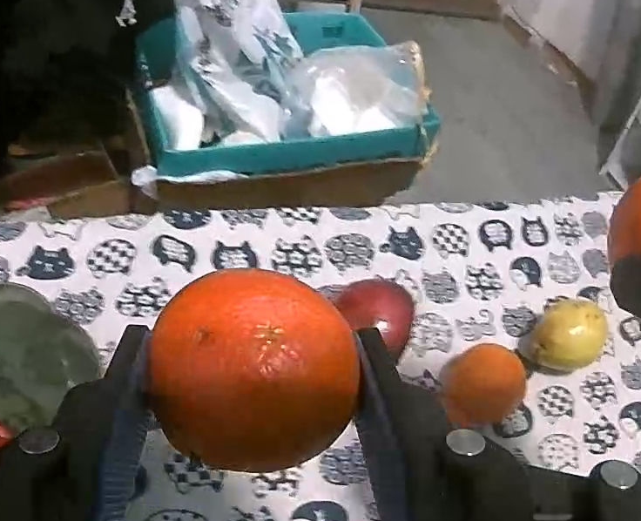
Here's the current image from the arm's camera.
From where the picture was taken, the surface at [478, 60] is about 157 cm away.
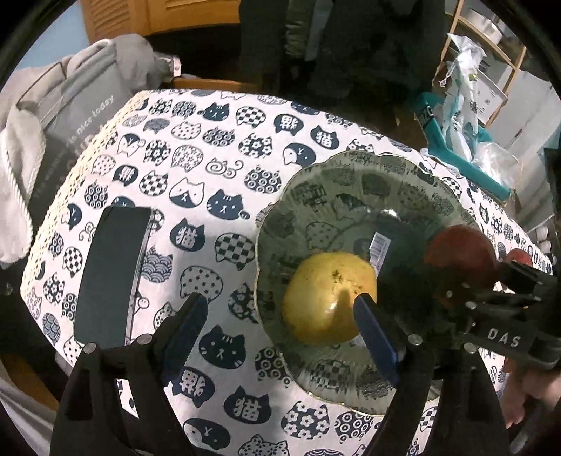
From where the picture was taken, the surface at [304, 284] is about 14 cm away.
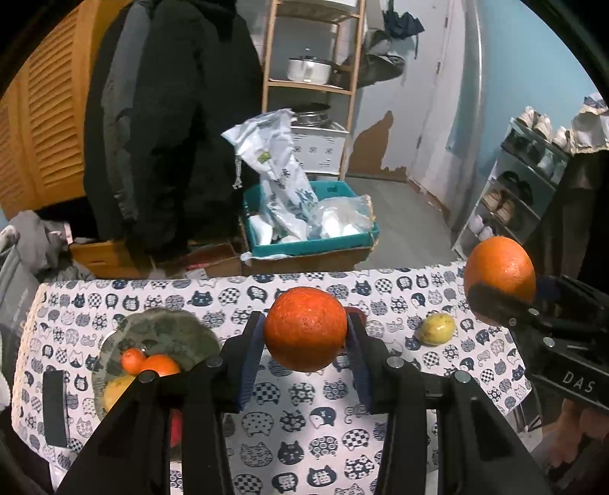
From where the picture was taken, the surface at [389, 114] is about 138 cm away.
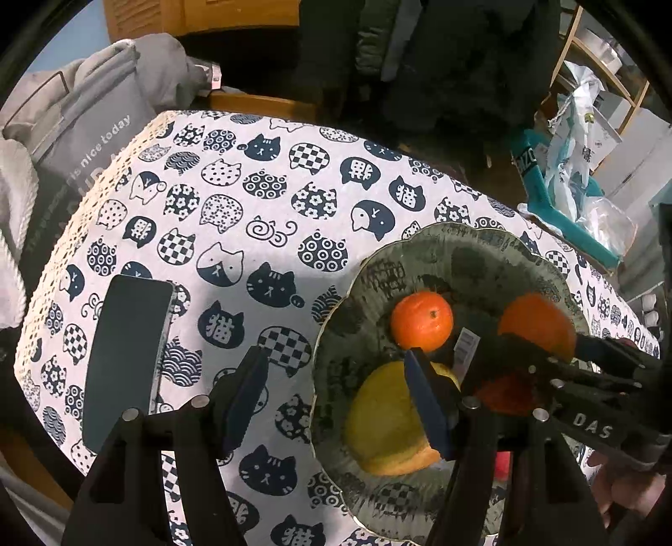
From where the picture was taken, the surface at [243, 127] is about 23 cm away.
